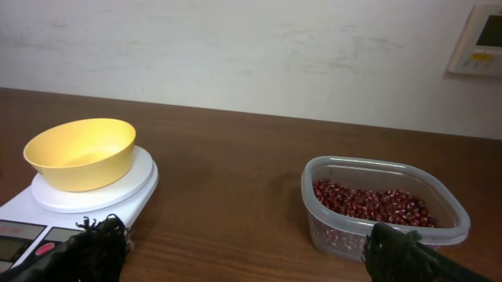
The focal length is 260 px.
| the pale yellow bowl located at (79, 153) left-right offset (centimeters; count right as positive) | -24.3 |
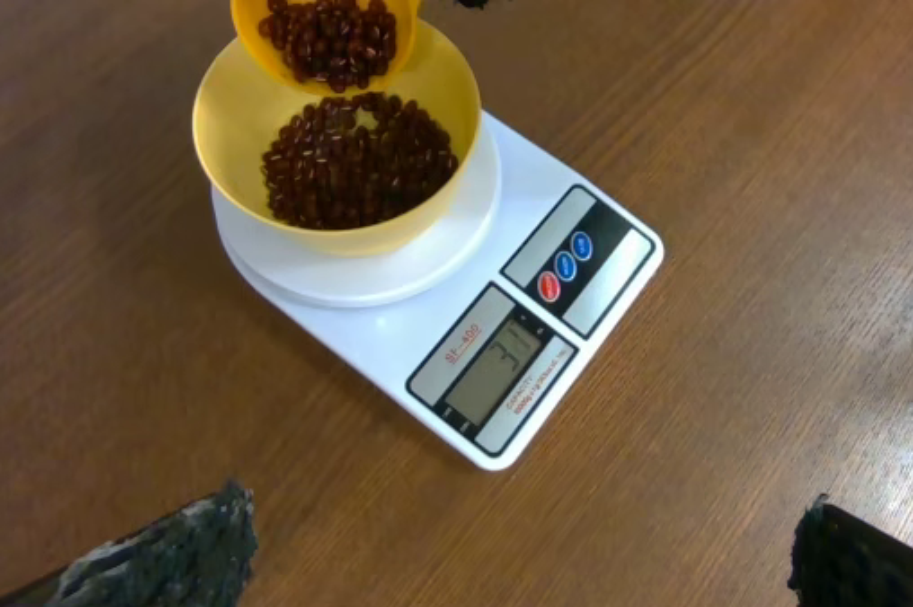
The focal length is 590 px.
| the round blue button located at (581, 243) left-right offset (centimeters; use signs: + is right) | 2.6 |
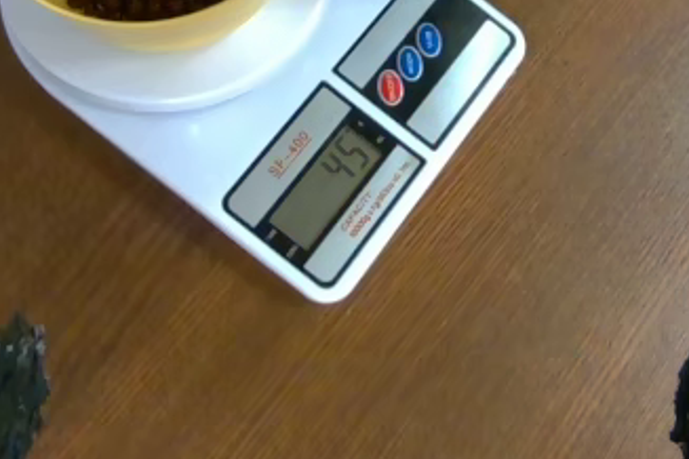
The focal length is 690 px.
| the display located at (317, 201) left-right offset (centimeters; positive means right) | -2.2 |
